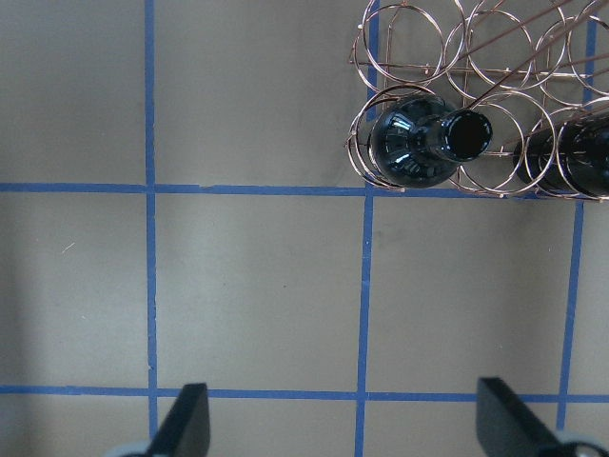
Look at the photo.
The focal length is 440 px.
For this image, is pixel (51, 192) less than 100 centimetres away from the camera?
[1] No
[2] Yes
[2]
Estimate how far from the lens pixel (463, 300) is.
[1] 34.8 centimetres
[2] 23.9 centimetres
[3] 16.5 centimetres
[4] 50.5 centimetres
[4]
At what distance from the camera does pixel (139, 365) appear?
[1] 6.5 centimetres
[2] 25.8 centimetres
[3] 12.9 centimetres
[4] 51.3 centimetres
[4]
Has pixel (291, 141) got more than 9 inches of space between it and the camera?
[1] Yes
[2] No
[1]
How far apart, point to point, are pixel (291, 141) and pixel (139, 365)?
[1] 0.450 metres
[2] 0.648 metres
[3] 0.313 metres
[3]
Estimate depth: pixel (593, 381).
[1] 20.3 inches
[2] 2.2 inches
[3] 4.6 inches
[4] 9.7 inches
[1]
